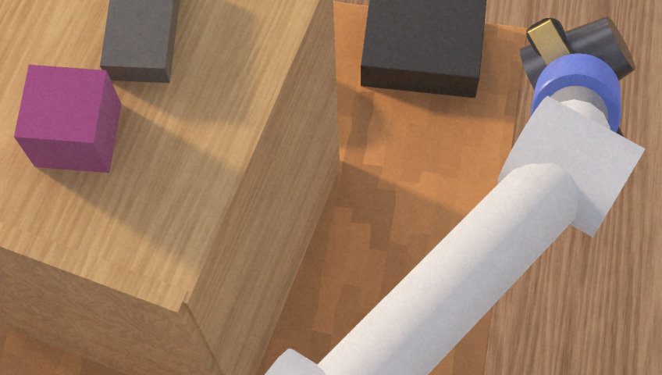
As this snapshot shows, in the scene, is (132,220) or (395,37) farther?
(395,37)

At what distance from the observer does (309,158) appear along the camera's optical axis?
101.5 centimetres

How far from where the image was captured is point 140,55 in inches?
31.58

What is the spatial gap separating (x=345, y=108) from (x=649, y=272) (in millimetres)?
1090

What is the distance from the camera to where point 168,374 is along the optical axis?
1030mm

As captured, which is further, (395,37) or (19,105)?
(395,37)

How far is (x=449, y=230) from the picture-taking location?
3.857 ft

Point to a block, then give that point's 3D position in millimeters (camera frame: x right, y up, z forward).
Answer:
[68,118], at (-170, 45, 754)

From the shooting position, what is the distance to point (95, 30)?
0.836 m

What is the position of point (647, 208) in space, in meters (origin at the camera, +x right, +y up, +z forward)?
(0.589, -0.038, 2.173)

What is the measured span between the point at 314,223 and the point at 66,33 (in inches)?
15.79

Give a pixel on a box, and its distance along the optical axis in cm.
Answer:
(424, 46), 119.6 cm

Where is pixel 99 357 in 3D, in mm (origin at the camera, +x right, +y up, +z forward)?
(-217, -159, 1094)

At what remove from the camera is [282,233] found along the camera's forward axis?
1.009m

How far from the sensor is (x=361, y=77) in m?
1.215

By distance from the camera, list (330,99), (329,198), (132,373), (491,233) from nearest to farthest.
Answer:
(491,233)
(330,99)
(132,373)
(329,198)

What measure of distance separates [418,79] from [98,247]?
0.514 m

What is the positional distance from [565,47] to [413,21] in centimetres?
25.9

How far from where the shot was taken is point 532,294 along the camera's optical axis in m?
2.119
